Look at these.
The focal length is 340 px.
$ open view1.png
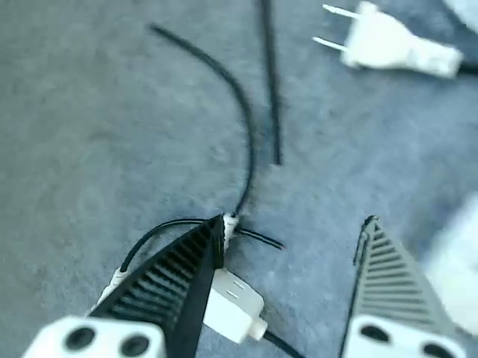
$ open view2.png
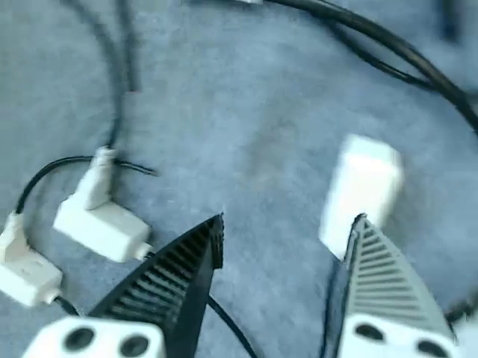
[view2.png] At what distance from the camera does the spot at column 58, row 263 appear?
10.5 inches from the camera.
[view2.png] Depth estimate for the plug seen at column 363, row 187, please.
I'd estimate 6.1 inches.
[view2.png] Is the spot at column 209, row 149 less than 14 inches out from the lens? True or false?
True
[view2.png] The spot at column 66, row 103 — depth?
That's 8.2 inches.
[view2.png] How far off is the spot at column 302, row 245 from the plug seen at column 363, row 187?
Just about 2.2 inches.
